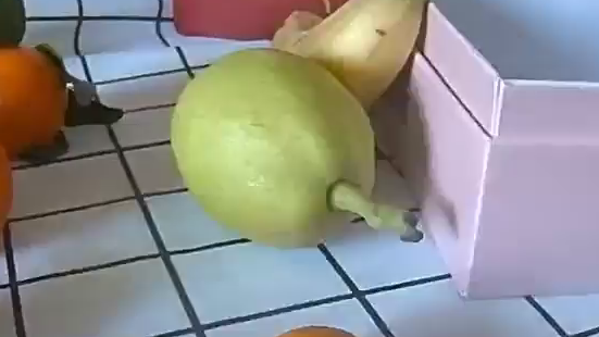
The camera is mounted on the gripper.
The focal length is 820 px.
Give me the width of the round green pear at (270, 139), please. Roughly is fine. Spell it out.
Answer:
Fifty-four millimetres
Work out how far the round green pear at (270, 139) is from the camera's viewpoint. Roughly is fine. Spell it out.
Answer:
Two hundred twenty-one millimetres
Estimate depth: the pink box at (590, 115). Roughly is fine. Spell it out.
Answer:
Two hundred two millimetres
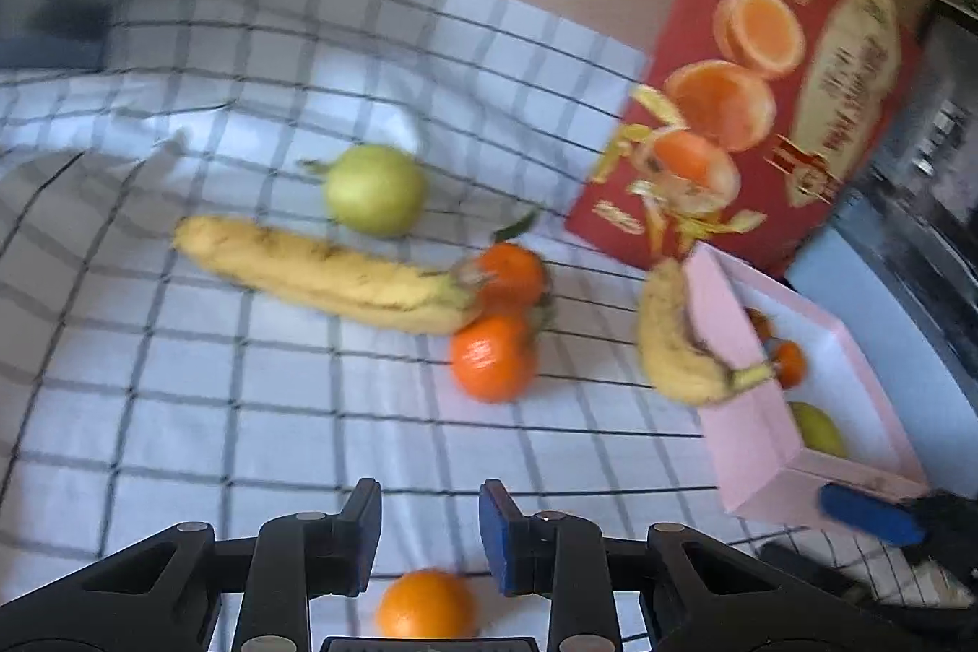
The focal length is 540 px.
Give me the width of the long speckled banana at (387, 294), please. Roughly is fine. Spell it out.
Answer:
Thirty-three millimetres
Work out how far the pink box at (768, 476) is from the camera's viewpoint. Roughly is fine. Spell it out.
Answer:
Two hundred fifty-one millimetres
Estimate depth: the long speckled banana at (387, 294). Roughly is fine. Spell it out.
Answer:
Two hundred fifty-one millimetres
